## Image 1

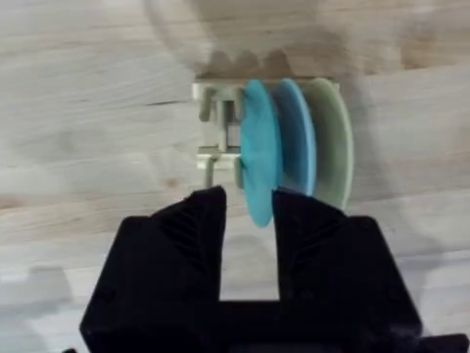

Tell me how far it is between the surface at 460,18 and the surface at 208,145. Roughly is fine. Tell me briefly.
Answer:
Just about 24 cm.
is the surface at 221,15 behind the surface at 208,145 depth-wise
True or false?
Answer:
False.
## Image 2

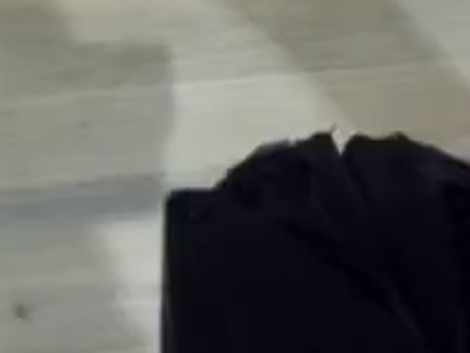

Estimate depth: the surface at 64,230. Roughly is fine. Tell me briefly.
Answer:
43 cm or so.
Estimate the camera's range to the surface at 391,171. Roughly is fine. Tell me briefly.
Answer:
About 17 cm from the camera.
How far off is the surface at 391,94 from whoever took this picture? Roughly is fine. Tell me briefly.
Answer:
Estimated at 48 cm.
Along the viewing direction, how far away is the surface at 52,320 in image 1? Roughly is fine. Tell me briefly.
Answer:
Around 47 cm.
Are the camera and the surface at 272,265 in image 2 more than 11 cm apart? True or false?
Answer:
True.
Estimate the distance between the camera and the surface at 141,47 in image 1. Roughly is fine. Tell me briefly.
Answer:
Maybe 30 cm.
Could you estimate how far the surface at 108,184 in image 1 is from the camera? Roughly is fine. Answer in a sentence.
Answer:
The depth is 37 cm.
